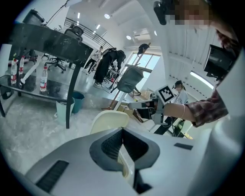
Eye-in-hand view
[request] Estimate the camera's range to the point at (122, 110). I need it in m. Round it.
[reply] 1.37
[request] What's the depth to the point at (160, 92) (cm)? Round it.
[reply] 20
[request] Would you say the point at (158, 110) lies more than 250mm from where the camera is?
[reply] No
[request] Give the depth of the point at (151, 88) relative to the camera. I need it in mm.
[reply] 3772
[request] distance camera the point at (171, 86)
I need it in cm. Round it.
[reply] 292
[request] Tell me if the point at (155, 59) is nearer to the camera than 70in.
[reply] No
